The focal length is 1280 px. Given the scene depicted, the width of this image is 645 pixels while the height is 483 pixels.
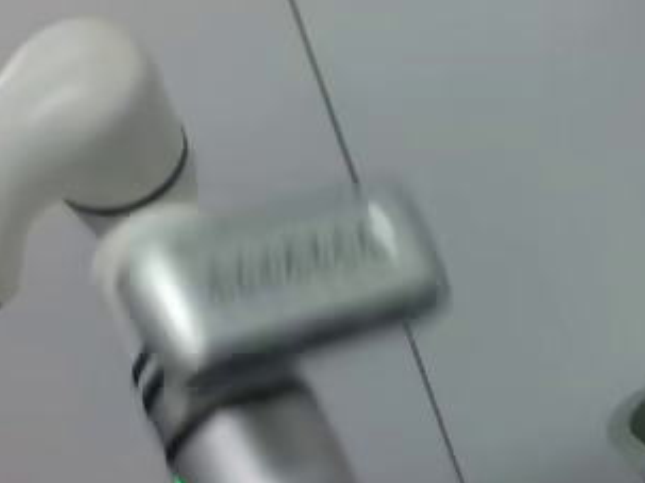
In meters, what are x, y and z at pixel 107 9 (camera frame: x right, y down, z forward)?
(-0.140, -0.152, 0.864)

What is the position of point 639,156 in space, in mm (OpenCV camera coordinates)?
(223, -60, 897)

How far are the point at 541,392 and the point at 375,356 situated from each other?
12.5cm

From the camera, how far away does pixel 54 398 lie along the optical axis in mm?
901

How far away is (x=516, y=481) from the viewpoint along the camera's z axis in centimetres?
93.4

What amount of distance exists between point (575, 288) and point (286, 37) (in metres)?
0.270

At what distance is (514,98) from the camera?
2.903 ft

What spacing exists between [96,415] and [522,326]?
304 mm

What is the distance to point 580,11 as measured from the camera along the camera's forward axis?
875mm

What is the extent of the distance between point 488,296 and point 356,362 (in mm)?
105

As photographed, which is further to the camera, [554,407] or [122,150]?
[554,407]

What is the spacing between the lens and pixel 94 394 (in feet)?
2.957

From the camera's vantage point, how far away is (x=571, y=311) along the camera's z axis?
0.915m

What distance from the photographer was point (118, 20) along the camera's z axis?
86.5cm

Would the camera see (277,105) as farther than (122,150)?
Yes

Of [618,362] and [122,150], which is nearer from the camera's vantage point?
[122,150]

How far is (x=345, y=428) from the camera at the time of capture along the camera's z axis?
0.917m

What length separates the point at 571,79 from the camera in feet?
2.900

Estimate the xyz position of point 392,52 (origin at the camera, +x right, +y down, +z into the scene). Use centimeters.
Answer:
(4.8, -12.9, 87.5)

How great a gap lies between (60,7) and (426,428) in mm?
382

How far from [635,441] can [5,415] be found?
53.0cm
